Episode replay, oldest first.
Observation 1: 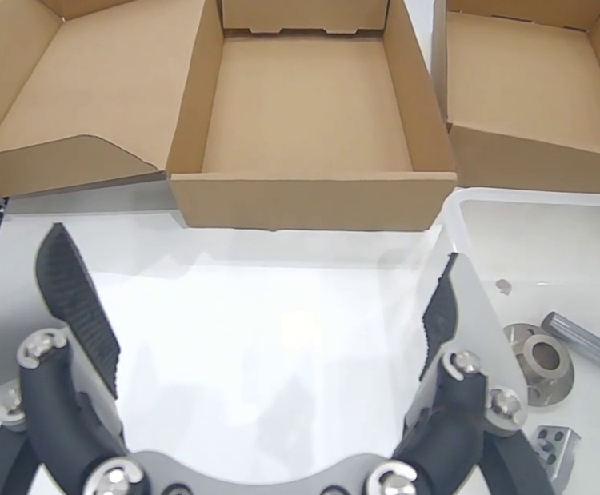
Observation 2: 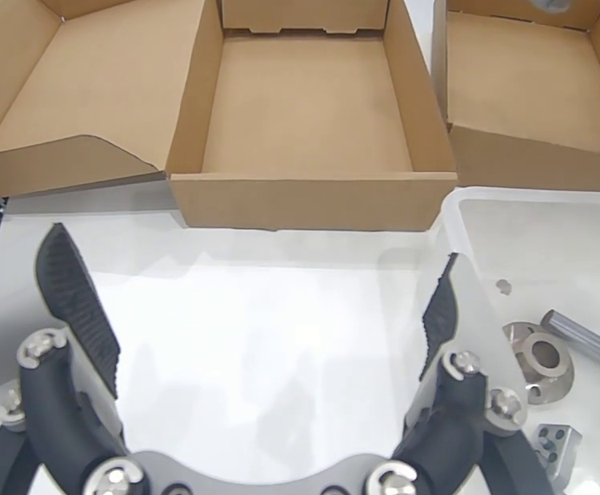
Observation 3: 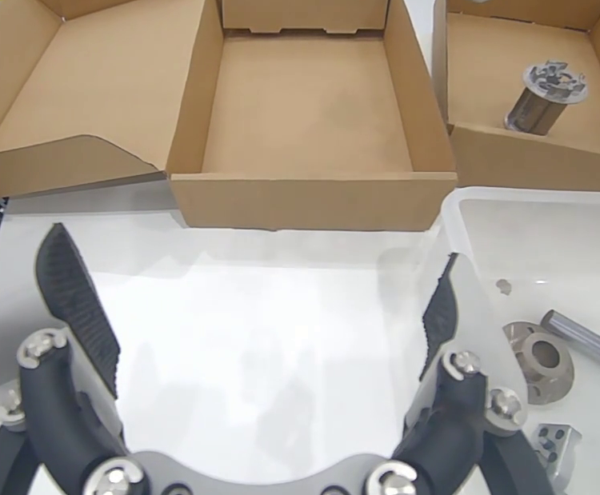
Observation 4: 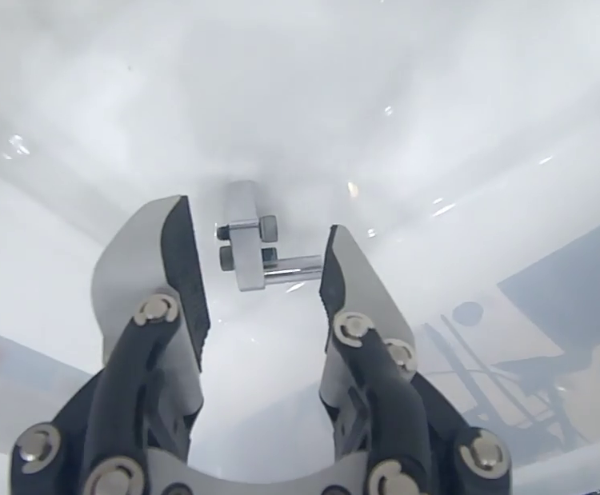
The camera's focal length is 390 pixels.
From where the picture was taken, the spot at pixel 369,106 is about 0.141 m away.
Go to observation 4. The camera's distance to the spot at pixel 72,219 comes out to 0.146 m.
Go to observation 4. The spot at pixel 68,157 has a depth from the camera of 0.128 m.
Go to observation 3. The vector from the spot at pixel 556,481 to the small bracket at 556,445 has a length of 0.021 m.
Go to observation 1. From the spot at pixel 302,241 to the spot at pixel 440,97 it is 0.191 m.
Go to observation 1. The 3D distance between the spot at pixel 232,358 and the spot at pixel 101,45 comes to 0.359 m.
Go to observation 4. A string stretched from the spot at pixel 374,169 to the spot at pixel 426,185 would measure 0.025 m.
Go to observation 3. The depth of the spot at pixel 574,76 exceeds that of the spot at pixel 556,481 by 0.129 m.
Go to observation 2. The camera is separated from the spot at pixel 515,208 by 0.366 m.
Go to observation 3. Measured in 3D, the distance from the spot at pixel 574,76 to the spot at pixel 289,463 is 0.410 m.
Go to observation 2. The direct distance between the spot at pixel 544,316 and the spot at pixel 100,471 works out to 0.327 m.
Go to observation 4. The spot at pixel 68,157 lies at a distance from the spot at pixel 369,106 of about 0.111 m.
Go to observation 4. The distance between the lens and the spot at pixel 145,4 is 0.104 m.
